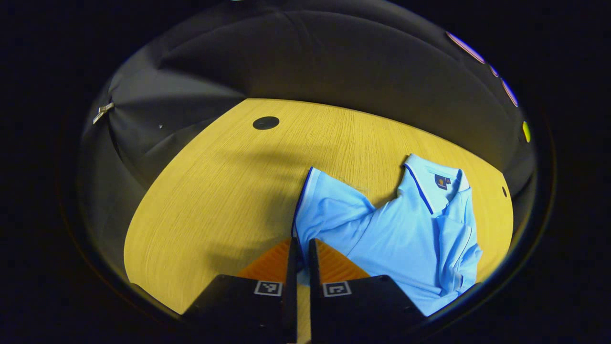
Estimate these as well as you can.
Range to the spot at x=255, y=223?
A) 8.5 cm
B) 43.9 cm
C) 14.7 cm
D) 25.4 cm
Answer: C
Can you tell how far the spot at x=250, y=166 is from the camera?
A) 8.5 cm
B) 30.2 cm
C) 19.8 cm
D) 13.0 cm
Answer: C
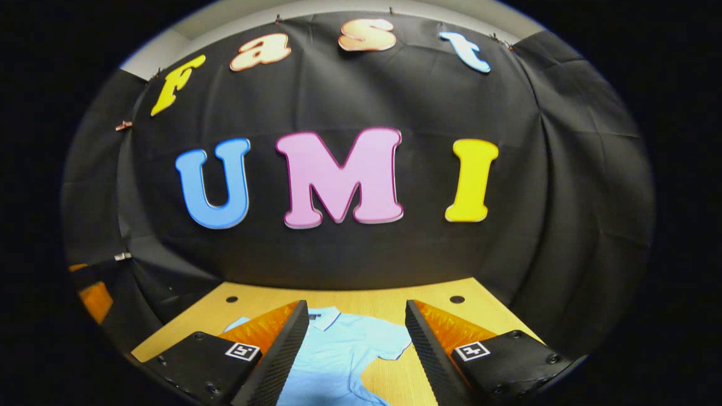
Range to the spot at x=419, y=161?
A) 57.6 cm
B) 26.8 cm
Answer: A
Can you tell how far the spot at x=327, y=194 is from the camera?
A) 36.3 cm
B) 92.0 cm
C) 57.8 cm
Answer: C
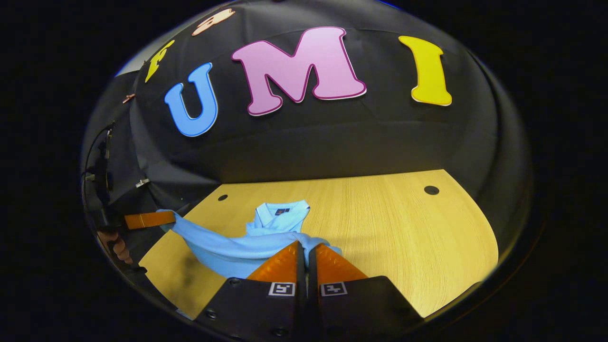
Range to the spot at x=321, y=66?
A) 67.4 cm
B) 32.0 cm
Answer: B
Can you tell how far the spot at x=389, y=96 is from the camera?
A) 18.0 cm
B) 5.3 cm
C) 9.8 cm
D) 33.2 cm
Answer: D
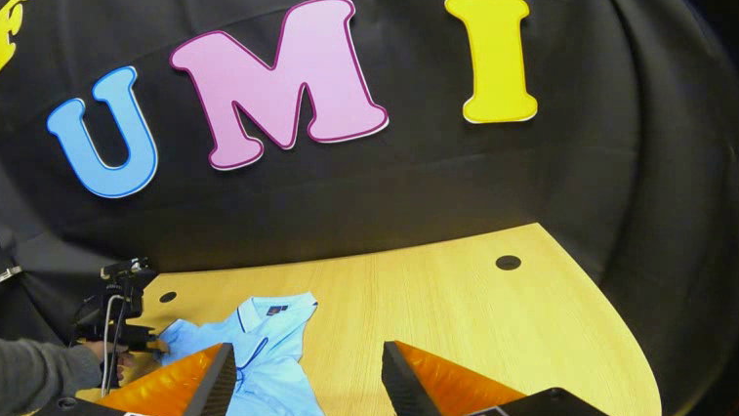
Range to the spot at x=489, y=326?
A) 91.9 cm
B) 435.2 cm
C) 42.2 cm
D) 200.0 cm
Answer: C
Can you tell how far the spot at x=171, y=242 is from the camera?
A) 22.0 cm
B) 38.7 cm
C) 68.0 cm
D) 119.6 cm
Answer: C
